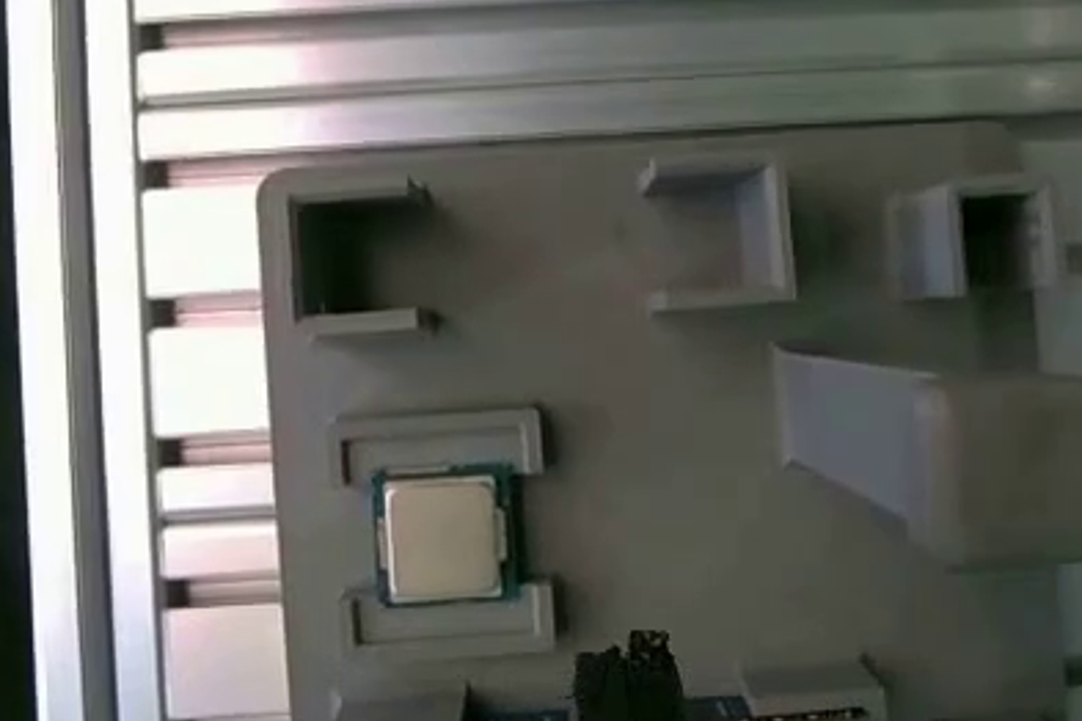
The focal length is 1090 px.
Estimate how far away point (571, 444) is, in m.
0.305
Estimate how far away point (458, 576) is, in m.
0.290
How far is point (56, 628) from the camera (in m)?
0.307
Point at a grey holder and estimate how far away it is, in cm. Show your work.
Position in the image: (987, 463)
Endpoints: (929, 551), (947, 375)
Apparent size = √((947 − 929)² + (551 − 375)²) = 177 px
Actual size ≈ 2.8 cm
Depth = focal length × actual size / apparent size = 1090 × 2.8 / 177 = 17.2 cm
